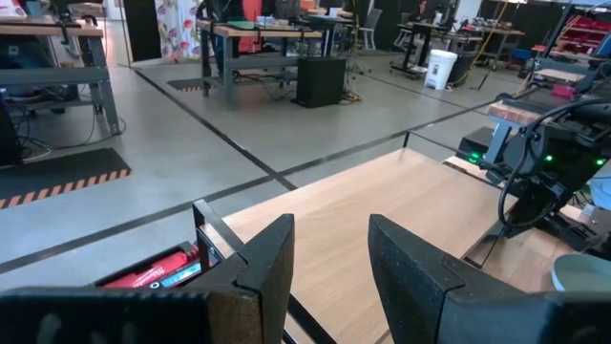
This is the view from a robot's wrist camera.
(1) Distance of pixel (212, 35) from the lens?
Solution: 3618 millimeters
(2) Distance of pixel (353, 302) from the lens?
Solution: 263 millimeters
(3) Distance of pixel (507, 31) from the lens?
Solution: 5500 millimeters
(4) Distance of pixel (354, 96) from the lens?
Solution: 4564 millimeters
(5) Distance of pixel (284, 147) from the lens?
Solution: 2952 millimeters
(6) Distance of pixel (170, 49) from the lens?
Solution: 5147 millimeters
